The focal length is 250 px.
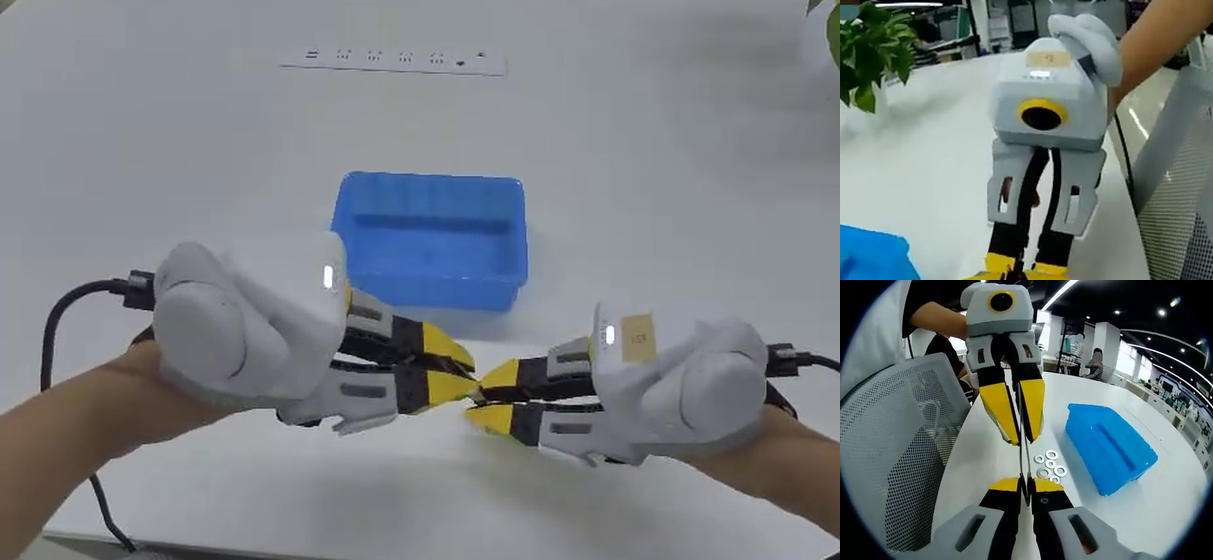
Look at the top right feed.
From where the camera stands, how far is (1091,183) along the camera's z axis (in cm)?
16.7

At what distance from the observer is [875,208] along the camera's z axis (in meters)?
0.294

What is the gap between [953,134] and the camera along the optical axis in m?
0.497

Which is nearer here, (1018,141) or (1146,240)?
(1018,141)

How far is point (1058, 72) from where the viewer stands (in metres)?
0.131

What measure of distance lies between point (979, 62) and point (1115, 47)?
1413mm

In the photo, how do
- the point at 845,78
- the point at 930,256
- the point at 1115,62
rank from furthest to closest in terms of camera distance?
1. the point at 845,78
2. the point at 930,256
3. the point at 1115,62

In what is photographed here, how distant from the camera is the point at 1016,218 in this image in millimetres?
166

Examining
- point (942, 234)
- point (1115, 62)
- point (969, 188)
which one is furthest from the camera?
point (969, 188)

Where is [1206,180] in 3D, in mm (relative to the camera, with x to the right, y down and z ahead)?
(176, 35, 199)

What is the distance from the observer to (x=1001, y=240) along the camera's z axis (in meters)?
0.160

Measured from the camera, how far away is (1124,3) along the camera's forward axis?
4.884 meters

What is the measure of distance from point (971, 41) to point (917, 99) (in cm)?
123.8

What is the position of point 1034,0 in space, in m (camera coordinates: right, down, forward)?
(0.209, -3.077, 4.974)

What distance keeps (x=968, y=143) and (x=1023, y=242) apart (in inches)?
12.44

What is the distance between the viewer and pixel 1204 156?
208 mm

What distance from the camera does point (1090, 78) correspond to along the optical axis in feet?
0.473

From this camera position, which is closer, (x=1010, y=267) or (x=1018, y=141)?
(x=1010, y=267)

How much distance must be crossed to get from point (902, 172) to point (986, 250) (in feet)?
0.753

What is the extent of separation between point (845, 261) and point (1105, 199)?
0.307 meters

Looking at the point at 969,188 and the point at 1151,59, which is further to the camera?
the point at 969,188

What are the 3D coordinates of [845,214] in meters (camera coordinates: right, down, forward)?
(-0.260, 0.104, 0.283)

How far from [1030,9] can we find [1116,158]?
18.162 ft
